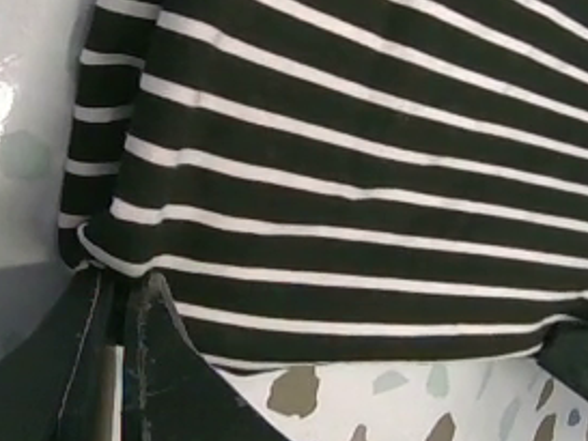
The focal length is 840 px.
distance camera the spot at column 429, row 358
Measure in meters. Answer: About 0.219 m
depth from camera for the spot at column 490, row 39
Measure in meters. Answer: About 0.191 m
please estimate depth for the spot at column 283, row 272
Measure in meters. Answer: About 0.171 m
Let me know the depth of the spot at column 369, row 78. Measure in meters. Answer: About 0.170 m
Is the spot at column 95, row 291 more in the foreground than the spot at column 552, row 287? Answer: Yes
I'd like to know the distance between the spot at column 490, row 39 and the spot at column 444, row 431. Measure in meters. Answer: About 0.127 m
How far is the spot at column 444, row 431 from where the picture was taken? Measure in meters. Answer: About 0.266 m
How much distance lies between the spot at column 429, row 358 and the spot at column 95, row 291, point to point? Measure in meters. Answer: About 0.114 m
